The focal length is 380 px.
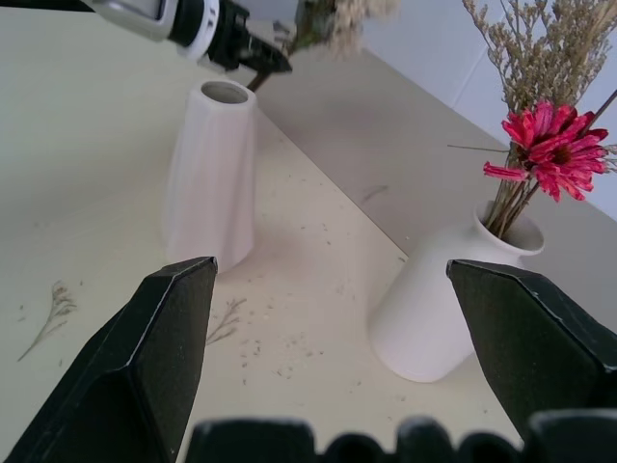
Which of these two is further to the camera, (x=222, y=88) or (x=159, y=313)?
(x=222, y=88)

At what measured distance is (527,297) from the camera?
2.85 inches

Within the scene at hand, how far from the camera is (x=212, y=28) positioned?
31.3 cm

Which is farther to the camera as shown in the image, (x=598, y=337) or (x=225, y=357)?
(x=225, y=357)

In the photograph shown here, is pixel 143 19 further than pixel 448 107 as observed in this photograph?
No

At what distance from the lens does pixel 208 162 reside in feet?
0.810

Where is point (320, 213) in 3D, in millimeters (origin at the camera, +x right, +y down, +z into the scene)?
(17, -19, 417)

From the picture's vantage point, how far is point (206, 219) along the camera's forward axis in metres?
0.275

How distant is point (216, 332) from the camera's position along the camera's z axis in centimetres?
28.5

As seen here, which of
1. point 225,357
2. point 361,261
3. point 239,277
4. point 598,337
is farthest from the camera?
point 361,261

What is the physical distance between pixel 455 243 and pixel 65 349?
0.261 m

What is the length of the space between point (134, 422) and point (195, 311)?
28mm

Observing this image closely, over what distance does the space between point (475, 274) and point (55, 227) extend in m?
0.329

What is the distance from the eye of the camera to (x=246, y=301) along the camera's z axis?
31.1 cm

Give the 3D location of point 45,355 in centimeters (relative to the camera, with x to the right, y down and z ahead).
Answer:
(-16.5, 8.0, 23.9)

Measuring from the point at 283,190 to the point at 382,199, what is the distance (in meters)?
0.124

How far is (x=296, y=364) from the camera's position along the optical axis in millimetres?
284

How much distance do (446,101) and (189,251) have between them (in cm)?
61.5

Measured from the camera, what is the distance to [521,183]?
0.215m

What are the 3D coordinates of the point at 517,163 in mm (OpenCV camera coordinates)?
(120, -38, 214)

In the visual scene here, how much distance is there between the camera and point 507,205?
23.0 cm

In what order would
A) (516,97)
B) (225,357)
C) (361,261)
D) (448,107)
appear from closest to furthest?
1. (516,97)
2. (225,357)
3. (361,261)
4. (448,107)

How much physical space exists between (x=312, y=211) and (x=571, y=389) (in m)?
0.358
